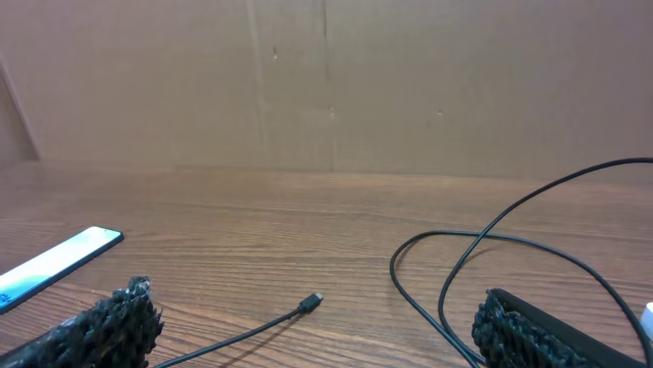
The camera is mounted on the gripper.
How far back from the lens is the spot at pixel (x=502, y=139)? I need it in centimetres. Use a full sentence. The camera sees the spot at pixel (x=502, y=139) at a depth of 55.0 cm.
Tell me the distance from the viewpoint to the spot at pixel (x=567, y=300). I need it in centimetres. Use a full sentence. Looking through the camera, the spot at pixel (x=567, y=300) is about 32.1 cm away.
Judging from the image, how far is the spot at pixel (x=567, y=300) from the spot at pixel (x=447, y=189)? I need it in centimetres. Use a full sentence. In the real scene, the spot at pixel (x=567, y=300) and the spot at pixel (x=447, y=189) are separated by 25.4 cm, point to point.
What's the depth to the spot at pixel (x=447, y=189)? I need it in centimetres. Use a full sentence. Seen from the camera, the spot at pixel (x=447, y=189) lies at a depth of 55.1 cm.
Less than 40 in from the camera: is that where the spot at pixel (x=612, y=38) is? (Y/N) Y
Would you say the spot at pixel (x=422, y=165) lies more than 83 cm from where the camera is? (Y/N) N
